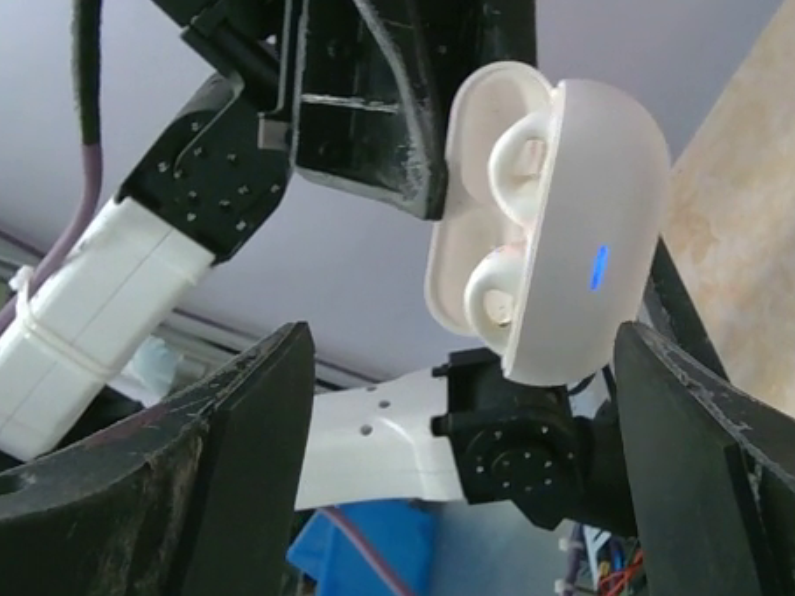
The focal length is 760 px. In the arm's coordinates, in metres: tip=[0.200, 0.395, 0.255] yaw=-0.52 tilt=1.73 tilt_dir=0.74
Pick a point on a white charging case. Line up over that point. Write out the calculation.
White charging case: at (606, 165)
Spot straight below the gripper: right of the picture
Error right in the picture ≈ 0.041 m (measured parallel to the ground, though from here the point appears left of the landing spot)
Error up in the picture ≈ 0.011 m
Picture right, in the arm's axes = (cos(yaw), sin(yaw)) = (cos(-0.52), sin(-0.52)) = (0.868, -0.497)
Picture up, in the arm's axes = (-sin(yaw), cos(yaw)) = (0.497, 0.868)
Move = error right × picture right + error up × picture up = 0.041 × (0.868, -0.497) + 0.011 × (0.497, 0.868) = (0.041, -0.011) m
Target = tip + move = (0.200, 0.395) + (0.041, -0.011) = (0.241, 0.384) m
Length of the move = √(0.041² + (-0.011)²) = 0.042 m
Lined up to begin with (within 0.02 m)? 0.042 ≥ 0.02, so no
